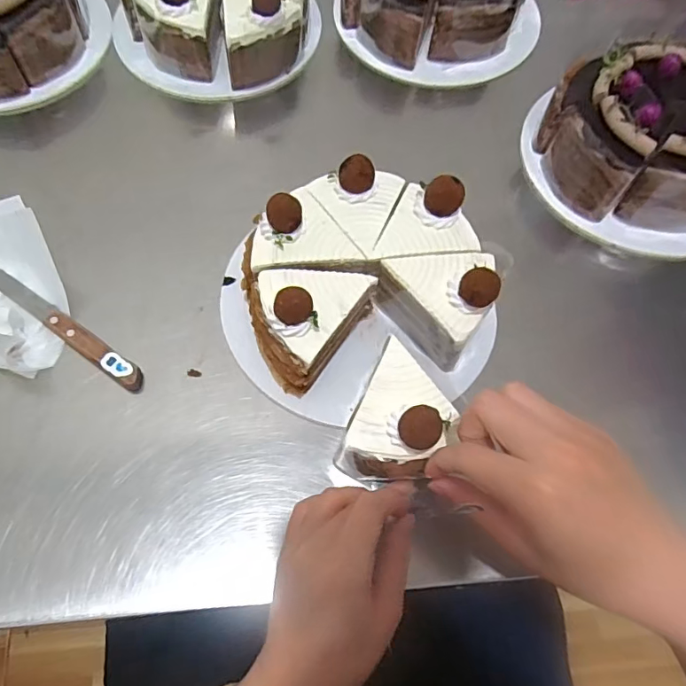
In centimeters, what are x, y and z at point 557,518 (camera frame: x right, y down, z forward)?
(9.5, 8.1, 22.9)

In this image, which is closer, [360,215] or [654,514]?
[654,514]

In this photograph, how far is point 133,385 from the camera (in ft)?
1.14

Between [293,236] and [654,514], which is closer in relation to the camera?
[654,514]

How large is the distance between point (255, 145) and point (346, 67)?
134 millimetres

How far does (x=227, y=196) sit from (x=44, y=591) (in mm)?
374

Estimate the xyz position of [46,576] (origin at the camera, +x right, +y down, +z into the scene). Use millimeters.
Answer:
(-196, 154, 294)

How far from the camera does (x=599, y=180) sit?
1.412ft

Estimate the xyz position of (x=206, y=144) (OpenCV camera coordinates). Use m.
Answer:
(-0.142, -0.198, 0.509)

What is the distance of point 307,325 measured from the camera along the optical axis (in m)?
0.33

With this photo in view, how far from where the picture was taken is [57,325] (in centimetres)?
35.8

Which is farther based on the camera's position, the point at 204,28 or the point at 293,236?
the point at 204,28

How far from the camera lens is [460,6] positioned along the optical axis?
48.8 centimetres

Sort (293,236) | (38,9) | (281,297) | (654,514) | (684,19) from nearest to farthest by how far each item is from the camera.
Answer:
(654,514), (281,297), (293,236), (38,9), (684,19)

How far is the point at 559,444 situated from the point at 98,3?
60.2 centimetres

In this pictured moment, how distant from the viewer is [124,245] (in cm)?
42.6

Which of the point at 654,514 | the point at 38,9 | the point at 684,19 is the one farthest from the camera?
the point at 684,19

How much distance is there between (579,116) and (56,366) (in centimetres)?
45.1

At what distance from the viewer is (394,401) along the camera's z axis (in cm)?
31.2

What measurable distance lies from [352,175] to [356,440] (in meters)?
0.19

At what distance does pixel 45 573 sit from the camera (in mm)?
295

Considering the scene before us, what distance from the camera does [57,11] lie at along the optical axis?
0.46 meters

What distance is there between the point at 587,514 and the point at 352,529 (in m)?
0.12
